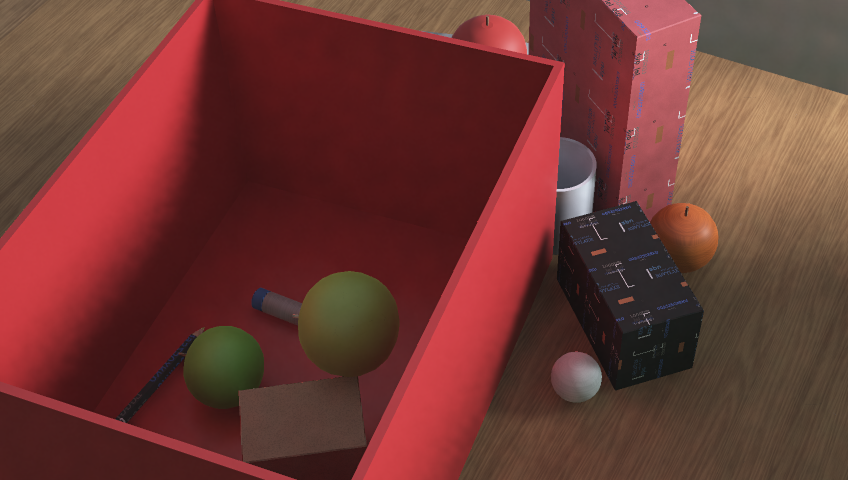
### Tell me how far into the scene the box at (304, 428) sits, measured from the camera.
(A) 51.1in (B) 35.1in (C) 24.1in (D) 74.3in
B

### Estimate depth: the pencil at (157, 379).
(A) 39.9in (B) 8.6in (C) 4.0in (D) 18.5in
A

### Could you figure out which of the spot at (309, 1) and the ball at (576, 377) is farther away?
(A) the ball at (576, 377) (B) the spot at (309, 1)
B

### Guess how far the spot at (186, 158) is from the lens.
(A) 19.7in (B) 41.3in
B

### Depth estimate for the spot at (687, 270), please.
(A) 21.8in (B) 42.0in
B

### how far is the pencil at (157, 379) from the ball at (576, 377) in real life
(A) 22.7in (B) 13.1in
B

### Of the two, the spot at (487, 328) and the spot at (292, 242), which one is farther back?
(A) the spot at (487, 328) (B) the spot at (292, 242)
B

### Please determine how far apart the box at (304, 428) and the spot at (606, 142) are.
(A) 30.1in (B) 14.2in
B

